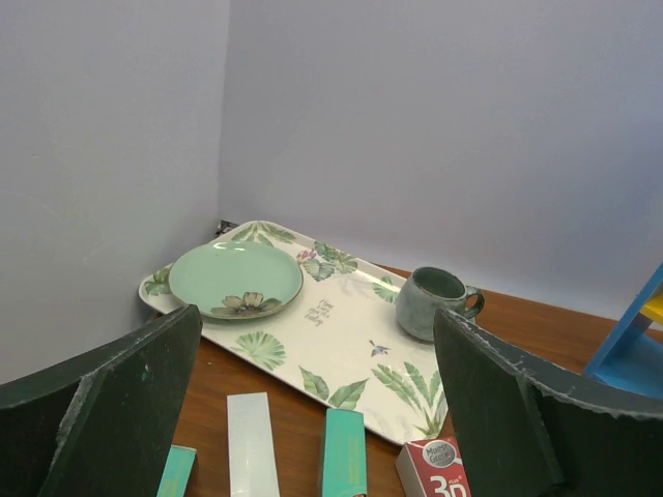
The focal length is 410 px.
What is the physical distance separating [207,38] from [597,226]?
0.70 metres

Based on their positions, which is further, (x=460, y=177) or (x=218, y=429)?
(x=460, y=177)

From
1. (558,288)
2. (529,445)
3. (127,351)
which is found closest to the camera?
(529,445)

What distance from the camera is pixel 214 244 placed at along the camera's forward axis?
0.67 m

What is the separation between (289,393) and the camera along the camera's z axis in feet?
1.57

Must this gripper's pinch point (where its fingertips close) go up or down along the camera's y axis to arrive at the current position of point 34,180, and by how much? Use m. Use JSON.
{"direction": "up", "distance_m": 0.087}

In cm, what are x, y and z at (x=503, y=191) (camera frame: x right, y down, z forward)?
(28.4, -10.4, 68.9)

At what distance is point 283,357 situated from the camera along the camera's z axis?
0.52 m

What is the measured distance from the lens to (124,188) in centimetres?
48.3

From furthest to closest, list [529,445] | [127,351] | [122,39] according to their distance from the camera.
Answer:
1. [122,39]
2. [127,351]
3. [529,445]

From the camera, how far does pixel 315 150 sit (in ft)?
2.34

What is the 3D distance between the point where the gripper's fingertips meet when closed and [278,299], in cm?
45.1

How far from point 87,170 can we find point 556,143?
654mm

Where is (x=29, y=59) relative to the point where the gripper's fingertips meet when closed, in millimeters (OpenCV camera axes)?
(-237, -177, 169)

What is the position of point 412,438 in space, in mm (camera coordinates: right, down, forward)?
(84, 211, 454)

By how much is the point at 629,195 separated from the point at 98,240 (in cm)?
78.3

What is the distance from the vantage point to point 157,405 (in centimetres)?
11.2

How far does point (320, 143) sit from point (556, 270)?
1.614 feet

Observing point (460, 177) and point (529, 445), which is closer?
point (529, 445)

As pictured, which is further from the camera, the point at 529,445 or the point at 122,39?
the point at 122,39

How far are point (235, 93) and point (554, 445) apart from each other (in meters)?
0.72

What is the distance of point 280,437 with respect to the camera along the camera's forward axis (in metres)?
0.43

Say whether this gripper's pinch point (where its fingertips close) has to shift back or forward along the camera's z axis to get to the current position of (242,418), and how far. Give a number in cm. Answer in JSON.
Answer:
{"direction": "forward", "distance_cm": 22.9}

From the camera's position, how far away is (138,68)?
45.2cm

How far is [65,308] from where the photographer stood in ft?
1.38

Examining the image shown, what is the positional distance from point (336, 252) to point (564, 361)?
0.41 m

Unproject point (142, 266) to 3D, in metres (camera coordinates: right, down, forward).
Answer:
(-0.278, 0.021, 0.570)
